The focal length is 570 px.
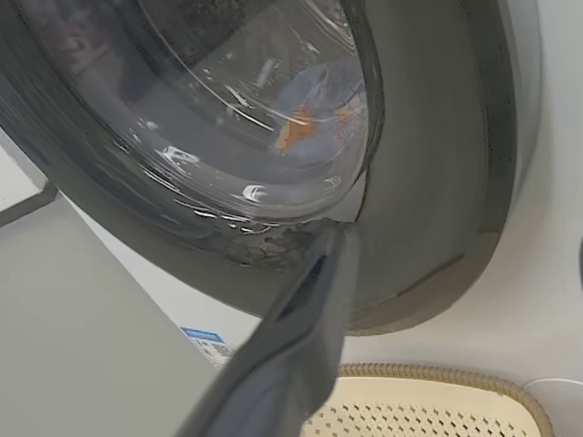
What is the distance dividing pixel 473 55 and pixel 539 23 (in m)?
0.050

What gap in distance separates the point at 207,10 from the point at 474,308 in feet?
1.017

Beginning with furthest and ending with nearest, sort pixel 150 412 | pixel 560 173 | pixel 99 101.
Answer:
1. pixel 150 412
2. pixel 99 101
3. pixel 560 173

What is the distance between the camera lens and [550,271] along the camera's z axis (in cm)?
32.8

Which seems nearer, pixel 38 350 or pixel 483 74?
pixel 483 74

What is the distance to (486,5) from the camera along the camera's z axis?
7.69 inches

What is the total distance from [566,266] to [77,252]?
115.7 centimetres

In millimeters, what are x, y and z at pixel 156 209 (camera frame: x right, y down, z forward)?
(-105, -9, 510)

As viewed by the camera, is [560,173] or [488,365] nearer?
[560,173]

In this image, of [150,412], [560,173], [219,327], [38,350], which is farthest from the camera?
[38,350]

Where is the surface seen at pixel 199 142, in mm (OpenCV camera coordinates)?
(-73, -65, 503)

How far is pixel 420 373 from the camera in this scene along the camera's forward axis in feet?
1.542

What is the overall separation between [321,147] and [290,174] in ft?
0.111

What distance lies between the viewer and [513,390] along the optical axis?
0.401m

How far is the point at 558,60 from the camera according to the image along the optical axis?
23.5 centimetres

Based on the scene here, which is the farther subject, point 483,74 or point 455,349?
point 455,349

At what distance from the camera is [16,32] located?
0.465 m

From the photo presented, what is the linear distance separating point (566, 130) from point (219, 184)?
306 mm

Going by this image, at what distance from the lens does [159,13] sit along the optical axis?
47.6 cm

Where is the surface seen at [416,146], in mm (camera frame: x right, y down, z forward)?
(60, -34, 268)

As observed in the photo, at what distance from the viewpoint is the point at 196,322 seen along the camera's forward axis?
675 millimetres

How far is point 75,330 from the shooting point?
1.059 meters

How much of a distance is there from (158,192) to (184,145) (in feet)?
0.144
